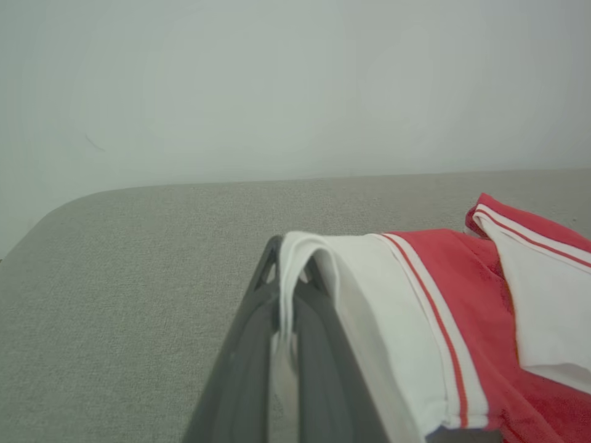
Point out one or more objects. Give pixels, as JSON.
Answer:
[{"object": "white cuff", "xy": [356, 256]}]

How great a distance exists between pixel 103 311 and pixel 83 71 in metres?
0.38

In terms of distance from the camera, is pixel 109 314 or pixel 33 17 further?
pixel 33 17

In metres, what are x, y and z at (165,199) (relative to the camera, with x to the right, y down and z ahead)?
(-0.168, -0.029, 0.372)

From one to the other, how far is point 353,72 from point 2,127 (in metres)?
0.56

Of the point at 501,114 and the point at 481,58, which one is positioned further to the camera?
the point at 501,114

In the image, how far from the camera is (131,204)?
0.36 m

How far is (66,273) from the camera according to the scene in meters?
0.27

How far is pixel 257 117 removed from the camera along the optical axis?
0.48m

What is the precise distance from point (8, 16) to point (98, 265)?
0.38 m

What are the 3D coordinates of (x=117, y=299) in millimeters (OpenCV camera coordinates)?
(-154, 68, 242)

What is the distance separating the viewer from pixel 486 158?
1.891 feet

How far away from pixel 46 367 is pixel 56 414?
0.135 feet

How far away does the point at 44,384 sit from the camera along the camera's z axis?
0.19m

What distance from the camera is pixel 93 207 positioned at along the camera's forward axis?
1.206 ft

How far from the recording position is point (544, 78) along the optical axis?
0.50 metres

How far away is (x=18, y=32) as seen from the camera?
1.220 feet

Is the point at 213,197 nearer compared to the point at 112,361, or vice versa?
the point at 112,361
